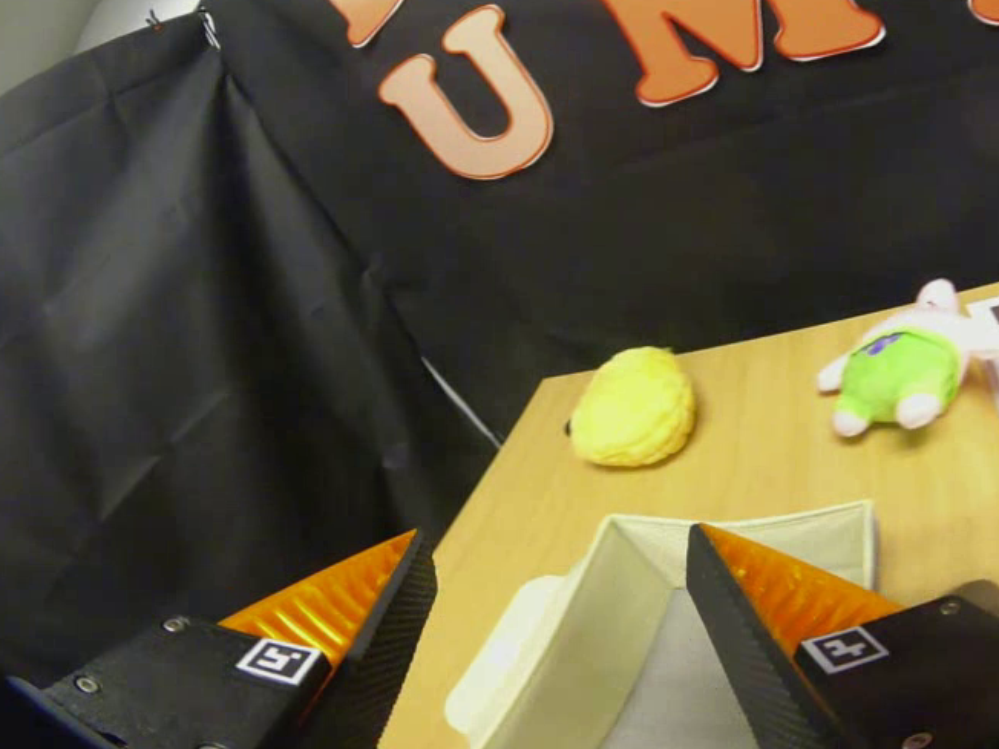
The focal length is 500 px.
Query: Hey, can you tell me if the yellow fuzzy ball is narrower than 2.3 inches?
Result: no
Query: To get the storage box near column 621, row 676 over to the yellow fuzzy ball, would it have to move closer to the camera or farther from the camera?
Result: farther
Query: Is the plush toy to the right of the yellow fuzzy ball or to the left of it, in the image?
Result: right
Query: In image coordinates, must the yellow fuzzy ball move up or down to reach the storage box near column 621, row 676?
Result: down
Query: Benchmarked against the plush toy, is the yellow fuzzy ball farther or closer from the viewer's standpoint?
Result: farther
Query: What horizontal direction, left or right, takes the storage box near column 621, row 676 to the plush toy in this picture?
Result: right
